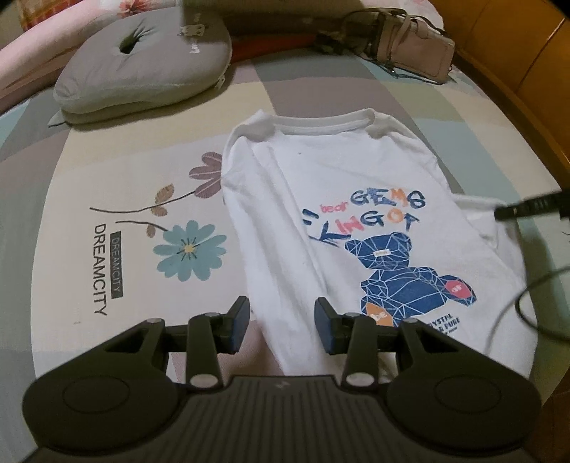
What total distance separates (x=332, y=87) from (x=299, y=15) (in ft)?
0.967

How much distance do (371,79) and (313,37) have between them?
0.615 feet

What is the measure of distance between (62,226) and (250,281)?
241 millimetres

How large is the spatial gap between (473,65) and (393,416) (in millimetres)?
974

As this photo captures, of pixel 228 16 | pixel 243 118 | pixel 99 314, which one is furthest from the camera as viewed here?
pixel 228 16

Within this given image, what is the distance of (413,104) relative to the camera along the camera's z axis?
404 millimetres

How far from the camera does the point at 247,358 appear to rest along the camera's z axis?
0.671 ft

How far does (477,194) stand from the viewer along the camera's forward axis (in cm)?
31.7

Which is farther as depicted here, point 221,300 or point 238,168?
point 238,168

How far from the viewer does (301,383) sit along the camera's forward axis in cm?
6.0

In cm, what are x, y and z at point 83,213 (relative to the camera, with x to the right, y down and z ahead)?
(-23.4, -3.1, 24.9)

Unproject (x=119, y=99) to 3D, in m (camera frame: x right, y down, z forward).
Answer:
(-0.228, -0.198, 0.285)

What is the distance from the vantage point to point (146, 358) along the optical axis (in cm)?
6.7

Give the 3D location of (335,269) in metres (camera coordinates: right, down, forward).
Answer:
(0.047, 0.026, 0.229)

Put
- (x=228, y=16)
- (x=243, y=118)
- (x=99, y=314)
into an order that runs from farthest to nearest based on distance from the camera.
1. (x=228, y=16)
2. (x=243, y=118)
3. (x=99, y=314)

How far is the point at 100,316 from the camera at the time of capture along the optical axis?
20.3 cm

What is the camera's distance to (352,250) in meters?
0.247

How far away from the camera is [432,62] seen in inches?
17.63

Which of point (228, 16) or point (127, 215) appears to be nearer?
point (127, 215)

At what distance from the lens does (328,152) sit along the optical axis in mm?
311

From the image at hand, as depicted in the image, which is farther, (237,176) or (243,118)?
(243,118)

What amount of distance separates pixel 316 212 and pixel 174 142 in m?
0.204

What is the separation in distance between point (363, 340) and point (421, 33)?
660 millimetres
